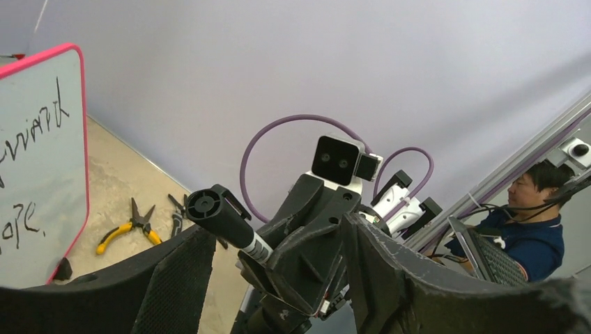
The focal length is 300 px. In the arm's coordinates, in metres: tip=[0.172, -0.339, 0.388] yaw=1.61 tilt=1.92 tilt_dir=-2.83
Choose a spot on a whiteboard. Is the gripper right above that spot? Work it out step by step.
Whiteboard: at (44, 163)
Where the gripper would land: (264, 241)
Error right in the picture: about -0.185 m
Error up in the picture: about 0.165 m
Picture right, in the arm's axes = (cos(yaw), sin(yaw)) = (cos(1.61), sin(1.61)) = (-0.039, 0.999)
Picture up, in the arm's axes = (-sin(yaw), cos(yaw)) = (-0.999, -0.039)
Move = error right * picture right + error up * picture up = -0.185 * (-0.039, 0.999) + 0.165 * (-0.999, -0.039) = (-0.158, -0.191) m
Goal = tip + move = (0.172, -0.339) + (-0.158, -0.191) = (0.014, -0.530) m
Distance to move = sqrt((-0.158)^2 + (-0.191)^2) = 0.248 m
Lined up (within 0.02 m)? 0.248 >= 0.02, so no
